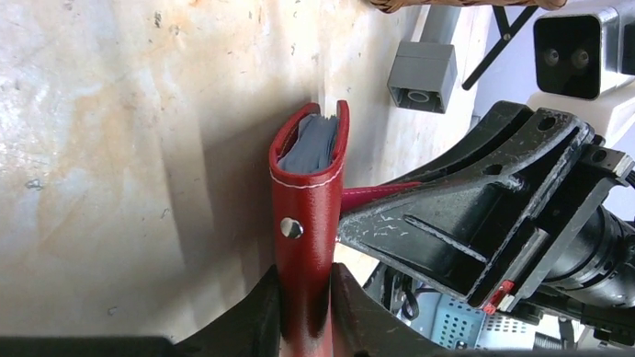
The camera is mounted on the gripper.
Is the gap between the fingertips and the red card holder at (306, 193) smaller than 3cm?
no
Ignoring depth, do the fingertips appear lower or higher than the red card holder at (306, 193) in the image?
lower
